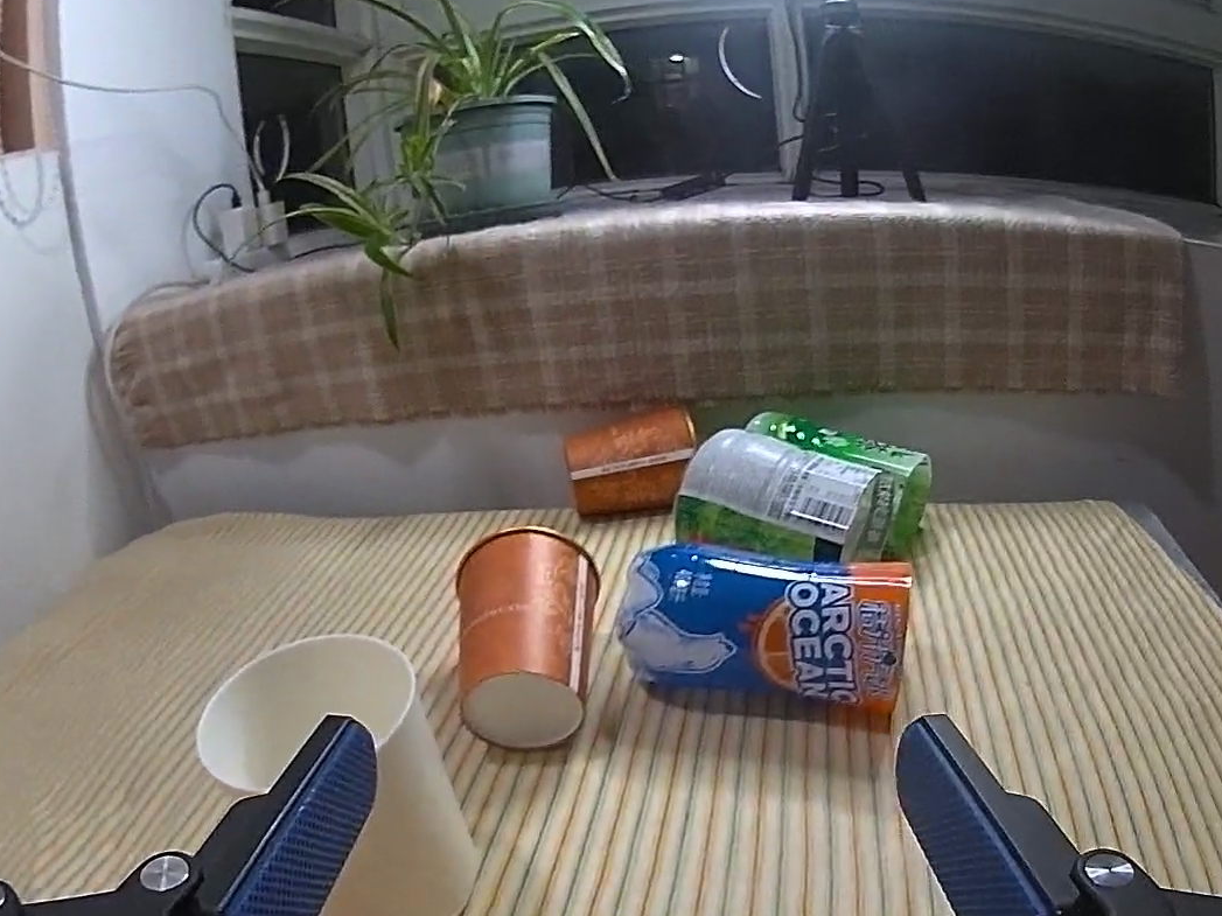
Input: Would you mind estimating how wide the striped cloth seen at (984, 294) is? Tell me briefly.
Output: 13.6 cm or so.
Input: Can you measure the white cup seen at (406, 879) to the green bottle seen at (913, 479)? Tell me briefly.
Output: Somewhere around 32.9 cm.
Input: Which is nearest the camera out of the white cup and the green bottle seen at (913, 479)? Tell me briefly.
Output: Should be the white cup.
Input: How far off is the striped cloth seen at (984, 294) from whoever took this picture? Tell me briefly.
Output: Looks like 43.0 cm.
